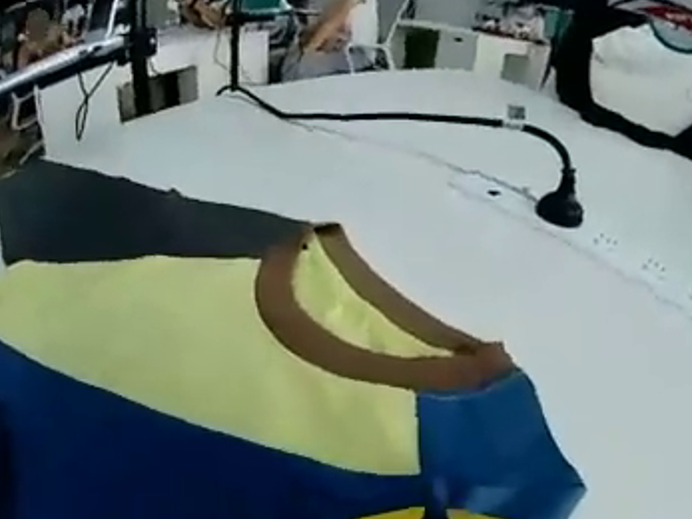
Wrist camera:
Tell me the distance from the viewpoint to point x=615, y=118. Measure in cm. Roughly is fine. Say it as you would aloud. Sixty-three centimetres
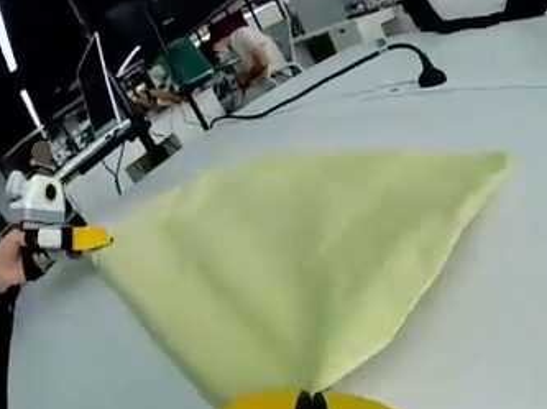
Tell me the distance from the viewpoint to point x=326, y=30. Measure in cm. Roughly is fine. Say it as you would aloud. Three hundred thirty-nine centimetres
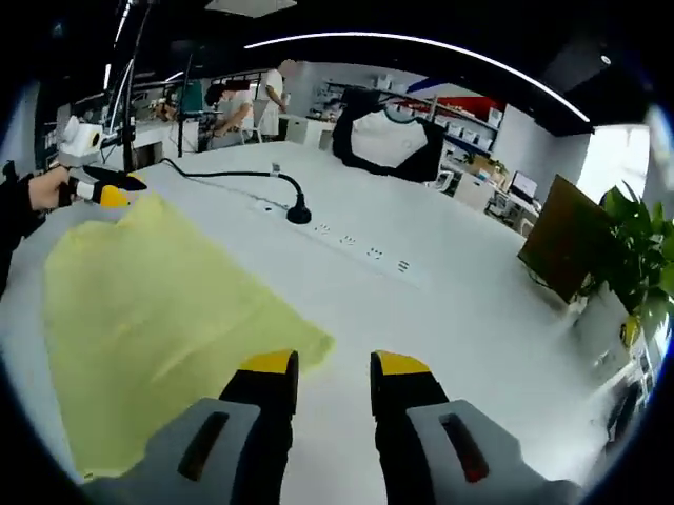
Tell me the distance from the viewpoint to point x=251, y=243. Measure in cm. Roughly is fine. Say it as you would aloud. Twenty-six centimetres
